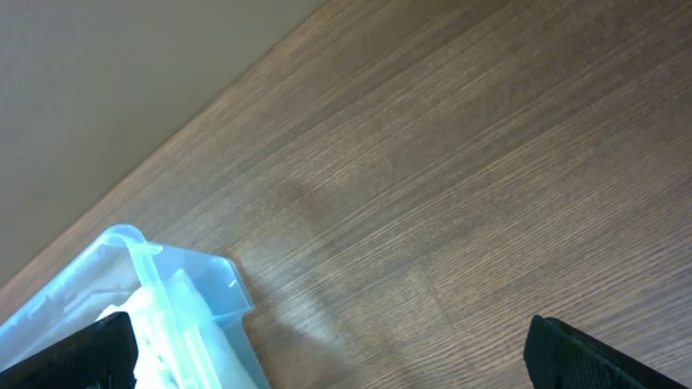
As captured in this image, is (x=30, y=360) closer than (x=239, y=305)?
Yes

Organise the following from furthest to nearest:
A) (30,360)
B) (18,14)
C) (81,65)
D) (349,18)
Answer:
(349,18)
(81,65)
(18,14)
(30,360)

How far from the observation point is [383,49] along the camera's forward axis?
405 millimetres

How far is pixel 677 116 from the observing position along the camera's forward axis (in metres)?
0.304

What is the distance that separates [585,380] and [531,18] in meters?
0.359

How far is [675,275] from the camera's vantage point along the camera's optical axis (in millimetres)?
290

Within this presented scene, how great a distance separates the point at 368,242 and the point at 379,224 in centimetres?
1.9

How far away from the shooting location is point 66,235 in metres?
0.532

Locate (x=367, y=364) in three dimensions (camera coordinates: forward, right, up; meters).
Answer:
(0.359, 0.019, -0.149)

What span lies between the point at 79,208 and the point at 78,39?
0.851ft

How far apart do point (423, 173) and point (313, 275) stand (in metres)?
0.143

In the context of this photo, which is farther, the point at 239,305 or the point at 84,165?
the point at 84,165

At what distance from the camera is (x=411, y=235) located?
0.364 meters

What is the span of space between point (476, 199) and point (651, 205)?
4.90 inches

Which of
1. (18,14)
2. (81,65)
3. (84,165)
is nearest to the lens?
(18,14)

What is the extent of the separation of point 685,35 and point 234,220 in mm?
429

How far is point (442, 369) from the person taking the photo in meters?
0.336

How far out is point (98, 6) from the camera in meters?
0.320

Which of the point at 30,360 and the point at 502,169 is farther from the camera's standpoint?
the point at 502,169

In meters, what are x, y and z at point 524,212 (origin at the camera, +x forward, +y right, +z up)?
(0.332, 0.146, -0.014)

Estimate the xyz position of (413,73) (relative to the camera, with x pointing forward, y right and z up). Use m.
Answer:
(0.388, 0.065, 0.117)

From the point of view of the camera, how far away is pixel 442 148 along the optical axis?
36.6 cm

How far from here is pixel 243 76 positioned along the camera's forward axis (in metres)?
0.466
